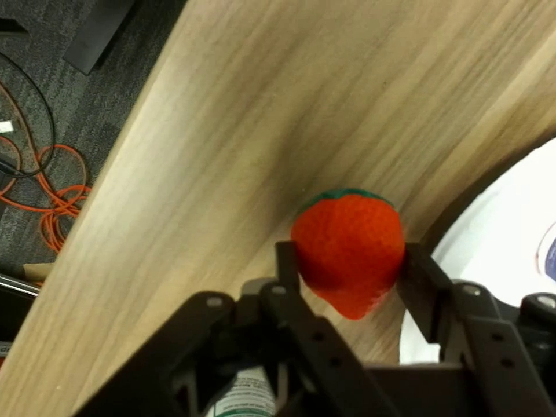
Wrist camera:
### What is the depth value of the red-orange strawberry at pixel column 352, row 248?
0.146 meters

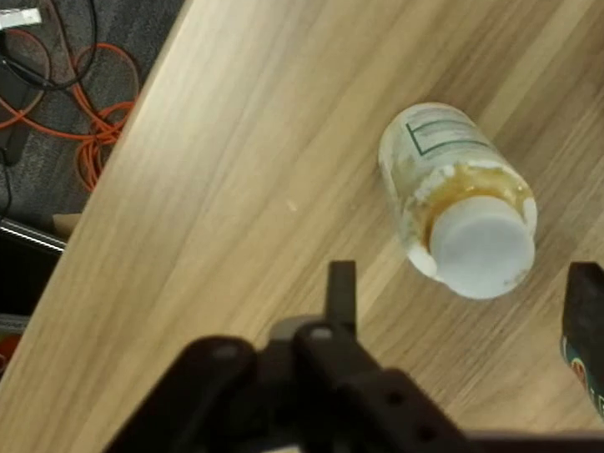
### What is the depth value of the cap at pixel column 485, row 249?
0.160 meters

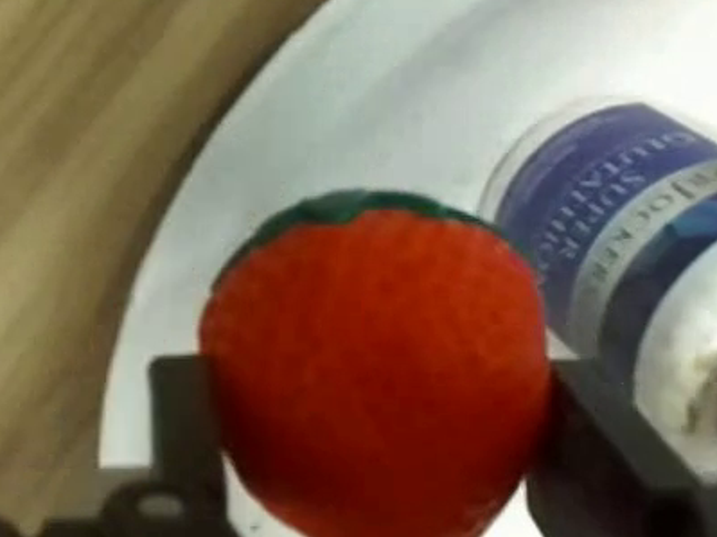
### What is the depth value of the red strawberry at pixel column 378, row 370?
0.151 meters

